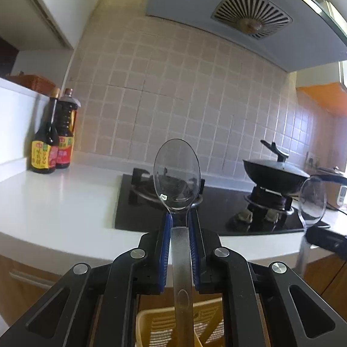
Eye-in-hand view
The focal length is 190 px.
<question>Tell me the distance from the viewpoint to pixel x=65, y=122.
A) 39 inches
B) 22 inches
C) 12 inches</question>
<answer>B)</answer>
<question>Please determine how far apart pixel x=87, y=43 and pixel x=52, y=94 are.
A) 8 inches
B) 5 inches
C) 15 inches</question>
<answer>C)</answer>
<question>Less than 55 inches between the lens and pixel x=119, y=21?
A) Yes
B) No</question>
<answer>A)</answer>
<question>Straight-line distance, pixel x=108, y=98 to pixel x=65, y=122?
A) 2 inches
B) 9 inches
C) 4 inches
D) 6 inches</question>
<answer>B)</answer>
